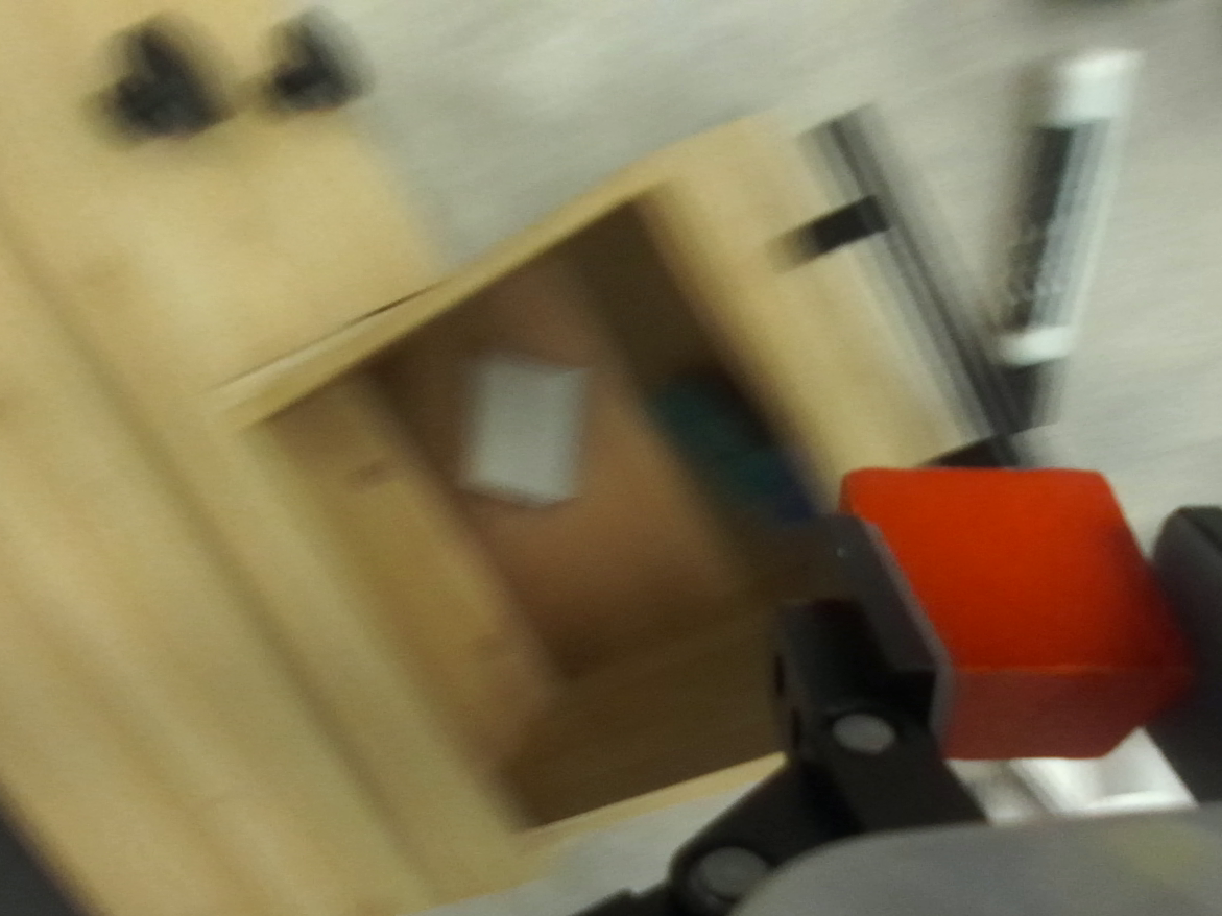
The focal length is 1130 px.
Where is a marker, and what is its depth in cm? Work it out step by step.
Pixel: (1095, 76)
Edge pixels: (1030, 199), (1103, 215)
Apparent size = √((1103 − 1030)² + (215 − 199)²) = 75 px
True size ≈ 2.4 cm
Distance from the camera = focal length × true size ÷ apparent size = 1130 × 2.4 ÷ 75 = 36.2 cm
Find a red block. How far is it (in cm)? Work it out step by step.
Pixel: (1011, 537)
Edge pixels: (970, 470), (1089, 757)
Apparent size = √((1089 − 970)² + (757 − 470)²) = 311 px
True size ≈ 4.5 cm
Distance from the camera = focal length × true size ÷ apparent size = 1130 × 4.5 ÷ 311 = 16.4 cm
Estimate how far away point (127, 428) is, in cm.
31.2
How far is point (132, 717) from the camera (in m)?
0.36
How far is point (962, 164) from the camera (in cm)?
36.6
